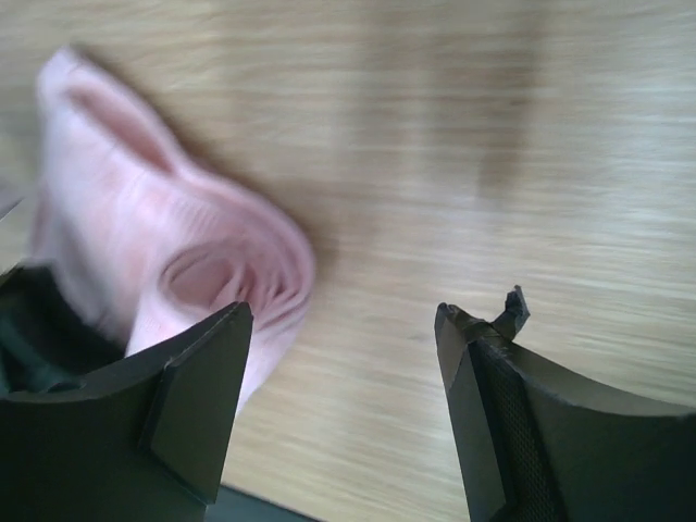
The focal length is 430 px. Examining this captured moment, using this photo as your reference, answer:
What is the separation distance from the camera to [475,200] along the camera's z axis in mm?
185

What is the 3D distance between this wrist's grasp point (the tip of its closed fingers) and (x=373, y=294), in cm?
8.4

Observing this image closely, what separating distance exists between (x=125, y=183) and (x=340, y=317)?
141mm

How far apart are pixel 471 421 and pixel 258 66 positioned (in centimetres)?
16.7

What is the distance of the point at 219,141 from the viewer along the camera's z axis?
0.217 m

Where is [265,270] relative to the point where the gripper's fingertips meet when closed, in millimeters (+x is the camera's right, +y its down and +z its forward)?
(-40, -13, 71)

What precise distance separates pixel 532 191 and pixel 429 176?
0.043 metres

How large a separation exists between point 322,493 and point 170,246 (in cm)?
25.5

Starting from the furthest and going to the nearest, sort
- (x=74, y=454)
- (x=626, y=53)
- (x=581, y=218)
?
(x=581, y=218), (x=626, y=53), (x=74, y=454)

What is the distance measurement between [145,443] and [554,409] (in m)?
0.070

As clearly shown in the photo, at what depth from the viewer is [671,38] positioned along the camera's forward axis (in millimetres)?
135

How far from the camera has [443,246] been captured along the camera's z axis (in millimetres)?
202

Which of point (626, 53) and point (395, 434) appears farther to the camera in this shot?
point (395, 434)

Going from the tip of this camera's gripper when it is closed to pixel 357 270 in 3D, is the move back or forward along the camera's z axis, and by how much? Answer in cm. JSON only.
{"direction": "forward", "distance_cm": 7.8}

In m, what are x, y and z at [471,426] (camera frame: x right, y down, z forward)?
(0.032, 0.044, 0.111)

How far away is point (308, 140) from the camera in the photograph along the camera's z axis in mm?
198

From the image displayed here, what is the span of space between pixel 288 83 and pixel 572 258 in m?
0.145

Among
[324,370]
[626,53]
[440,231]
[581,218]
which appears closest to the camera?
[626,53]

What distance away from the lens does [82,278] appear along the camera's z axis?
10.28 inches

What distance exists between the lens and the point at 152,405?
0.078 metres

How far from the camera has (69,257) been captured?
25.9cm

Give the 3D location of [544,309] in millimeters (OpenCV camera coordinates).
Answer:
(92, 23, 199)

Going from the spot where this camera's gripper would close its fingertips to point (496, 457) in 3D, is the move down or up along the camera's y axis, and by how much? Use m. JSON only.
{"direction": "down", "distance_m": 0.025}

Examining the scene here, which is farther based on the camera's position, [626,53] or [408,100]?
[408,100]

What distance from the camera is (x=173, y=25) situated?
0.193 meters

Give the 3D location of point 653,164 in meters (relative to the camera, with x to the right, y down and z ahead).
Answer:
(0.111, -0.035, 0.154)

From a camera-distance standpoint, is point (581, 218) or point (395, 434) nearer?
point (581, 218)
